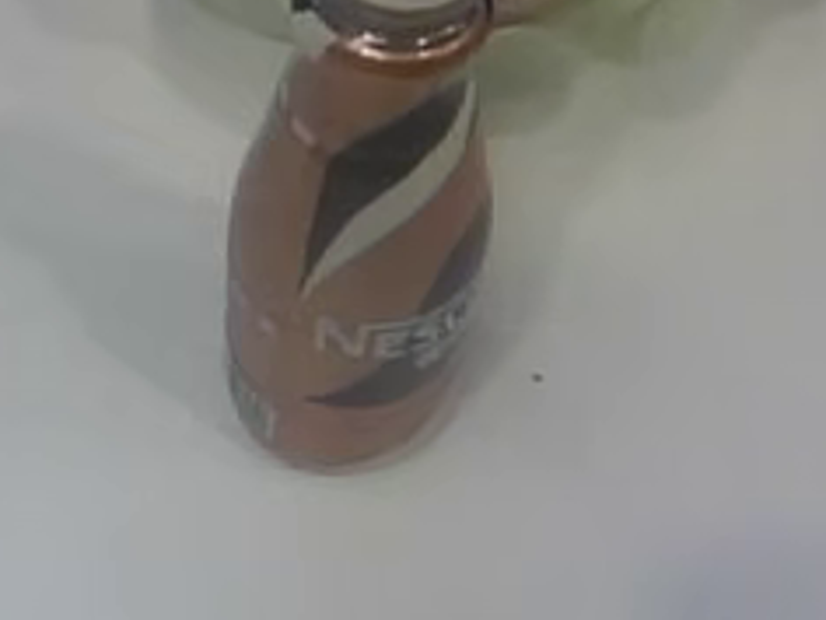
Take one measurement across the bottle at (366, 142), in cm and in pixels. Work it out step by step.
Physical size: about 4.5 cm
Edges: (269, 121), (484, 169)
Size in the image = sqrt((484 - 269)^2 + (169 - 121)^2) = 220 px
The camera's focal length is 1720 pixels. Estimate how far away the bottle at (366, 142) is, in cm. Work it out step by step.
Distance from the camera = focal length * physical size / size in the image = 1720 * 4.5 / 220 = 35.2 cm
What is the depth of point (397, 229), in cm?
34.7
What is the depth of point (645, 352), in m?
0.45
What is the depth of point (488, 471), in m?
0.43
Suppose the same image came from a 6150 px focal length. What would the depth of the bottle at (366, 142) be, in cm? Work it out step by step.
Distance from the camera = focal length * physical size / size in the image = 6150 * 4.5 / 220 = 125.8 cm
